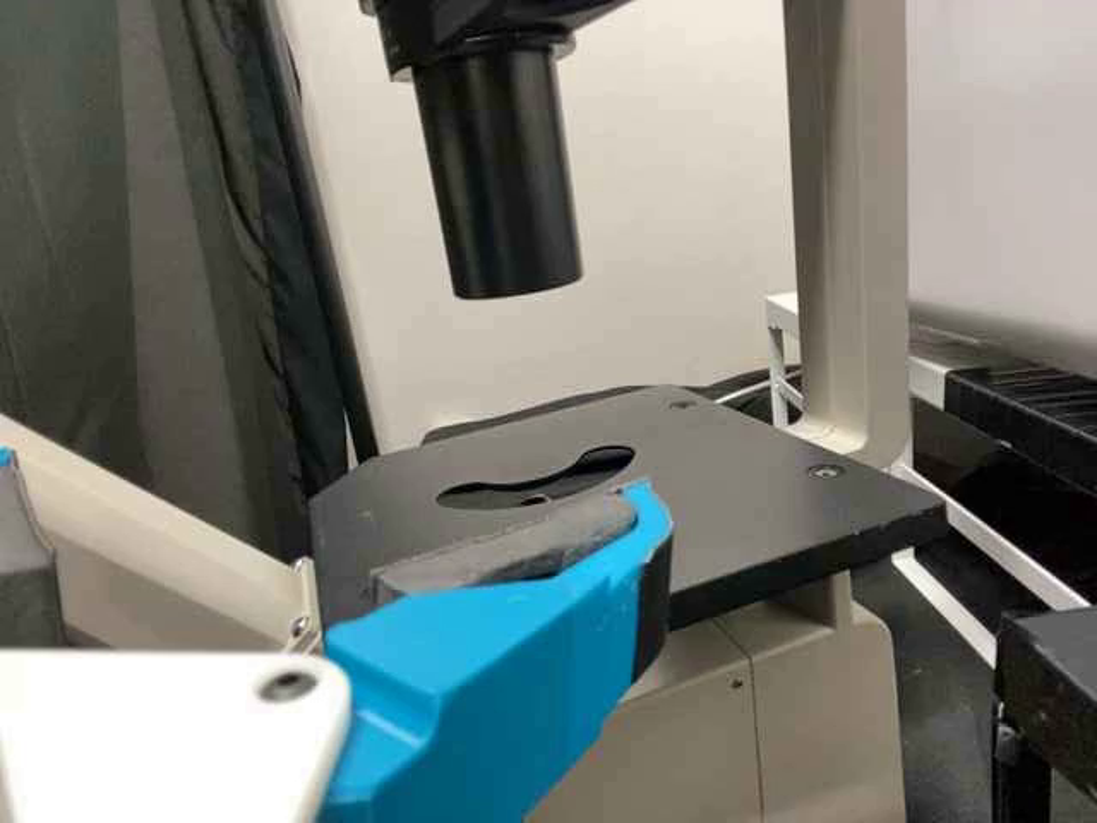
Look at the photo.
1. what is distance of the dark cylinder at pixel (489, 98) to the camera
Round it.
22cm
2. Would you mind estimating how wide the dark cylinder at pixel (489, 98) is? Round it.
4cm
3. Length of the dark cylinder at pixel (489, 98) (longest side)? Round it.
7cm
